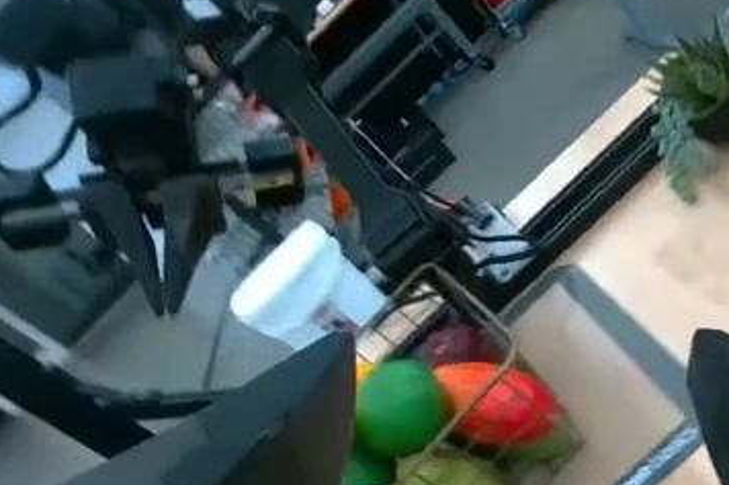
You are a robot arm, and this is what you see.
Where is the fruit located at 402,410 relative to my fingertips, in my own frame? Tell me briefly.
Looks like 50 mm to the left, 220 mm down and 302 mm forward.
